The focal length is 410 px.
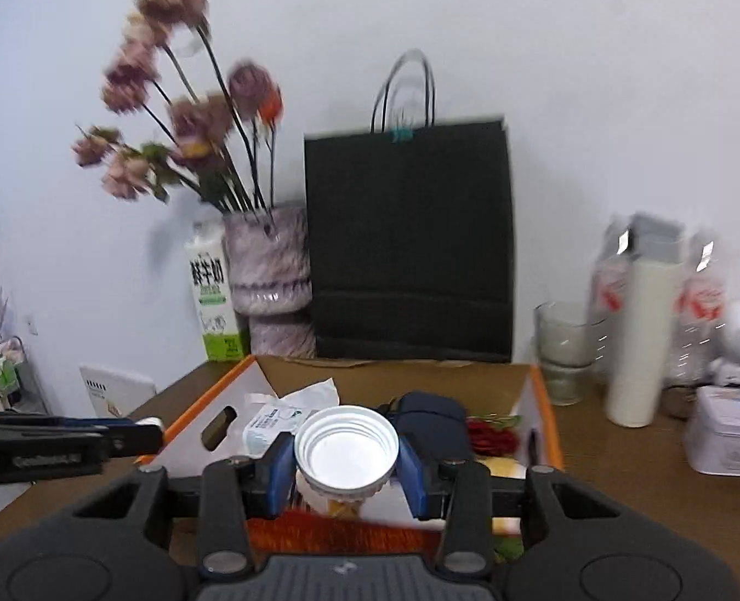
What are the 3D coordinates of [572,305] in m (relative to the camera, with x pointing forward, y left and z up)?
(0.490, -0.266, -0.001)

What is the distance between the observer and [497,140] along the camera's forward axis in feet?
1.251

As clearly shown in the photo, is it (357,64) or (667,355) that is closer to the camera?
(667,355)

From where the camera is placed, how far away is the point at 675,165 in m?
0.396

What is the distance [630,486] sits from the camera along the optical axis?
29.5 centimetres

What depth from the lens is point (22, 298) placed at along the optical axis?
1148mm

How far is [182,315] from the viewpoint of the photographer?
0.798m

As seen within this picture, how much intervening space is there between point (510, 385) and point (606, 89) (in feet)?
1.293

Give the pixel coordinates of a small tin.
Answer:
(735,432)

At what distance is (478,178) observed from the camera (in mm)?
406

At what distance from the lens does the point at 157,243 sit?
30.13 inches

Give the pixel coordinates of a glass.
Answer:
[562,345]

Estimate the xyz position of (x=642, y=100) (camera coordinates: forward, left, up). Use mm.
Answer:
(388, -348, 266)

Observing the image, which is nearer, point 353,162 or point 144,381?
point 353,162

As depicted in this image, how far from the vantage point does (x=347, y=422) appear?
0.430 ft

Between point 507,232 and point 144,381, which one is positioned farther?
point 144,381

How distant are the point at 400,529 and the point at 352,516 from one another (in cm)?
3.2

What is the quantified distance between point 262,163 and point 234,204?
6.8 cm

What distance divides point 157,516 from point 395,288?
427 mm

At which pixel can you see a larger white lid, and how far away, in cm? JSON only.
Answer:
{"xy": [346, 449], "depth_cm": 12.4}
